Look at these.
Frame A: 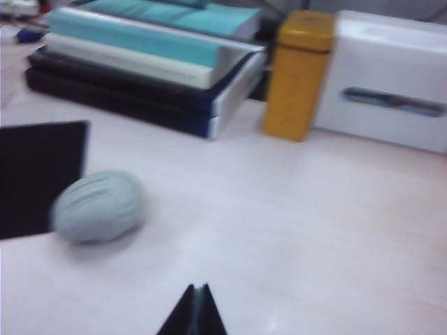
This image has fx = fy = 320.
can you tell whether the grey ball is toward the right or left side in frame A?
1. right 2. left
2. left
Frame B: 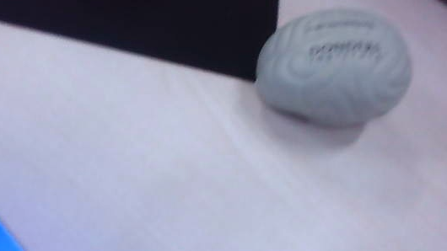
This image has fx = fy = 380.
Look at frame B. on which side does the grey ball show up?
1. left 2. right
2. right
